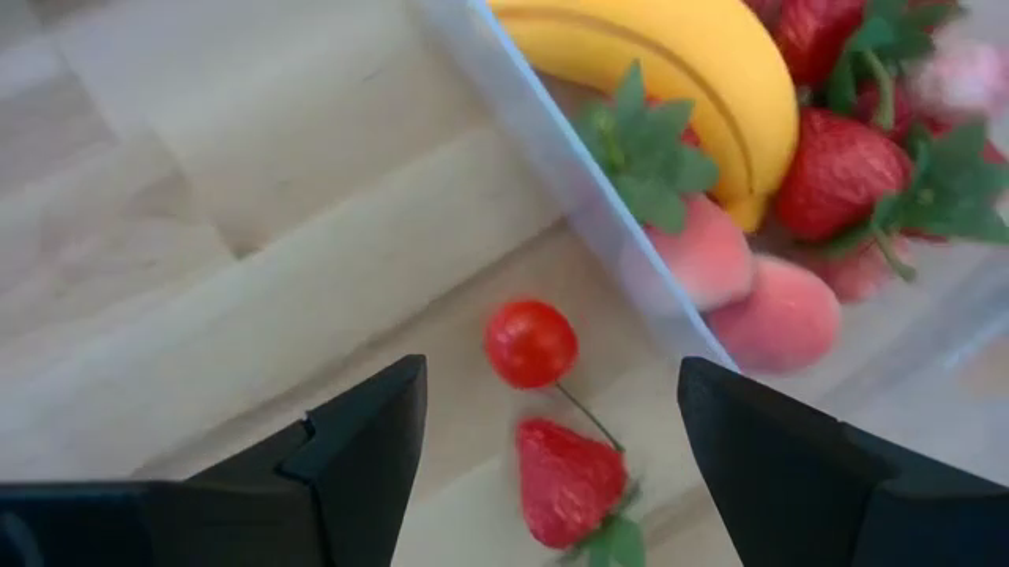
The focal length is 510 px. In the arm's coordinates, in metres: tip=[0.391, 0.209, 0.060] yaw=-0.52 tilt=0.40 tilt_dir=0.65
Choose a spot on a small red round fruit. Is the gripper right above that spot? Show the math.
Small red round fruit: pixel (530, 339)
Spot straight below the gripper: (527, 361)
Gap right in the image ≈ 0.000 m
Gap up in the image ≈ 0.006 m
Image right, in the arm's axes = (cos(yaw), sin(yaw)) = (cos(-0.52), sin(-0.52)) = (0.868, -0.497)
Image up, in the arm's axes = (-sin(yaw), cos(yaw)) = (0.497, 0.868)
Move = gap right × image right + gap up × image up = 0.000 × (0.868, -0.497) + 0.006 × (0.497, 0.868) = (0.003, 0.005) m
Target = tip + move = (0.391, 0.209) + (0.003, 0.005) = (0.394, 0.214) m
Distance to move = √(0.003² + 0.005²) = 0.006 m
Lined up (within 0.02 m)? 0.006 < 0.02, so yes
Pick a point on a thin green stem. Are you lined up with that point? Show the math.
Thin green stem: pixel (558, 386)
Spot straight below the gripper: (527, 361)
Gap right in the image ≈ 0.012 m
Gap up in the image ≈ -0.009 m
Image right, in the arm's axes = (cos(yaw), sin(yaw)) = (cos(-0.52), sin(-0.52)) = (0.868, -0.497)
Image up, in the arm's axes = (-sin(yaw), cos(yaw)) = (0.497, 0.868)
Move = gap right × image right + gap up × image up = 0.012 × (0.868, -0.497) + (-0.009) × (0.497, 0.868) = (0.006, -0.014) m
Target = tip + move = (0.391, 0.209) + (0.006, -0.014) = (0.397, 0.195) m
Distance to move = √(0.006² + (-0.014)²) = 0.015 m
Lined up (within 0.02 m)? 0.015 < 0.02, so yes
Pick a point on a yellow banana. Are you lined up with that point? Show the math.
Yellow banana: pixel (699, 41)
Spot straight below the gripper: (527, 361)
Gap right in the image ≈ 0.036 m
Gap up in the image ≈ 0.078 m
Image right, in the arm's axes = (cos(yaw), sin(yaw)) = (cos(-0.52), sin(-0.52)) = (0.868, -0.497)
Image up, in the arm's axes = (-sin(yaw), cos(yaw)) = (0.497, 0.868)
Move = gap right × image right + gap up × image up = 0.036 × (0.868, -0.497) + 0.078 × (0.497, 0.868) = (0.070, 0.050) m
Target = tip + move = (0.391, 0.209) + (0.070, 0.050) = (0.461, 0.259) m
Distance to move = √(0.070² + 0.050²) = 0.086 m
Lined up (within 0.02 m)? 0.086 ≥ 0.02, so no
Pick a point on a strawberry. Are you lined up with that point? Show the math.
Strawberry: pixel (848, 170)
Spot straight below the gripper: (527, 361)
Gap right in the image ≈ 0.077 m
Gap up in the image ≈ 0.050 m
Image right, in the arm's axes = (cos(yaw), sin(yaw)) = (cos(-0.52), sin(-0.52)) = (0.868, -0.497)
Image up, in the arm's axes = (-sin(yaw), cos(yaw)) = (0.497, 0.868)
Move = gap right × image right + gap up × image up = 0.077 × (0.868, -0.497) + 0.050 × (0.497, 0.868) = (0.092, 0.005) m
Target = tip + move = (0.391, 0.209) + (0.092, 0.005) = (0.483, 0.214) m
Distance to move = √(0.092² + 0.005²) = 0.092 m
Lined up (within 0.02 m)? 0.092 ≥ 0.02, so no
